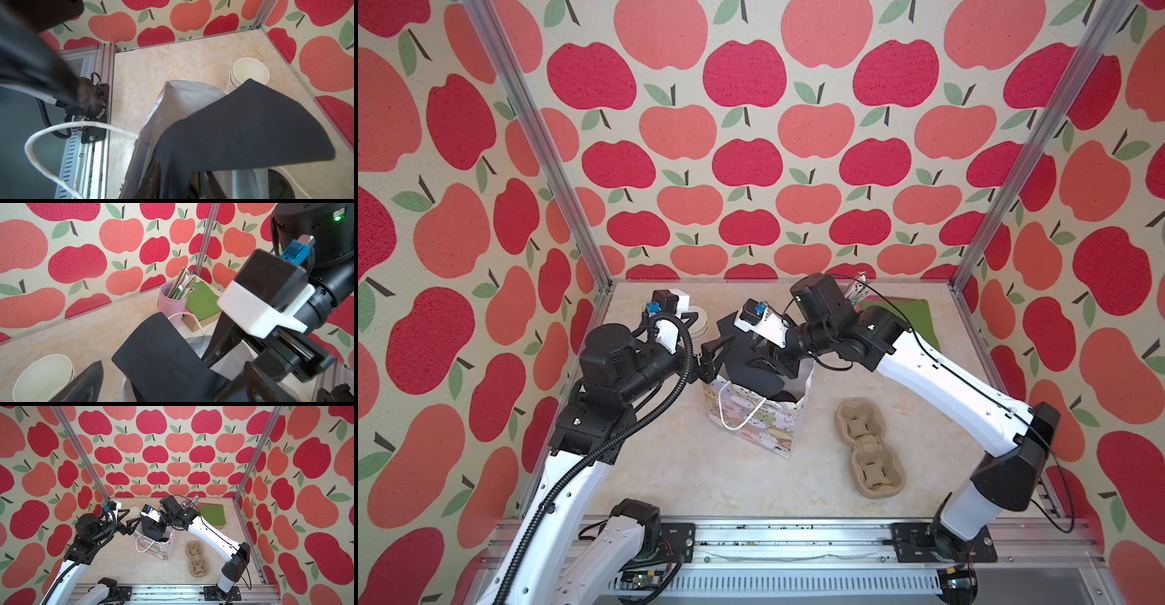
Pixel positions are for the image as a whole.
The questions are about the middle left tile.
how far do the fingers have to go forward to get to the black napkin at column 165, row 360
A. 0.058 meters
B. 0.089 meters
A.
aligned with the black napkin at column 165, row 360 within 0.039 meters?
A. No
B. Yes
A.
